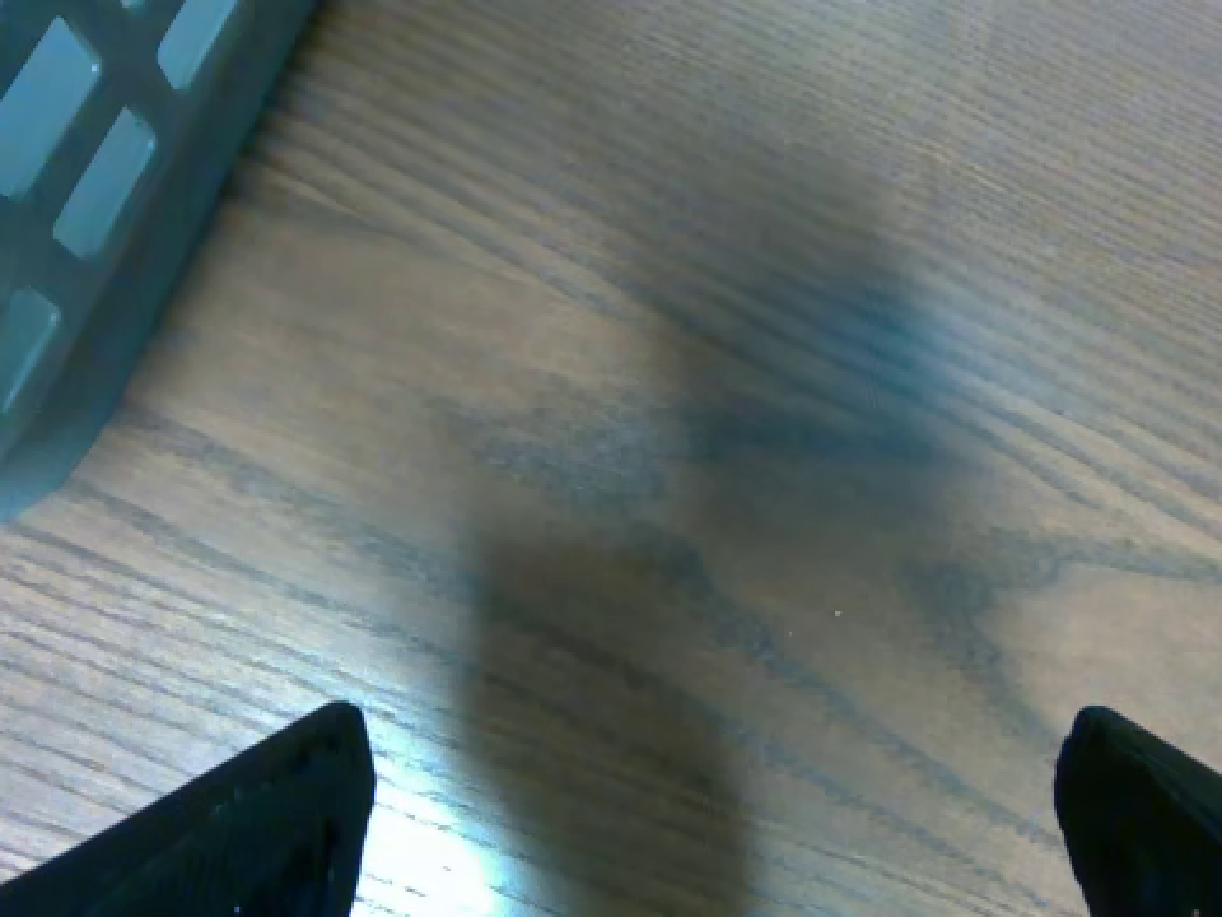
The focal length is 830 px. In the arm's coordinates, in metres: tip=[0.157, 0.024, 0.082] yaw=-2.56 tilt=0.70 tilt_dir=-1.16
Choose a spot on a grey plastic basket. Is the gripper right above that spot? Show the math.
Grey plastic basket: at (72, 103)
Spot straight below the gripper: (641, 705)
Gap right in the picture ≈ -0.099 m
Gap up in the picture ≈ 0.096 m
Picture right, in the arm's axes = (cos(yaw), sin(yaw)) = (cos(-2.56), sin(-2.56)) = (-0.836, -0.549)
Picture up, in the arm's axes = (-sin(yaw), cos(yaw)) = (0.549, -0.836)
Move = gap right × picture right + gap up × picture up = -0.099 × (-0.836, -0.549) + 0.096 × (0.549, -0.836) = (0.135, -0.026) m
New position = tip + move = (0.157, 0.024) + (0.135, -0.026) = (0.292, -0.002) m
Length of the move = √(0.135² + (-0.026)²) = 0.137 m
Lined up (within 0.02 m)? 0.137 ≥ 0.02, so no
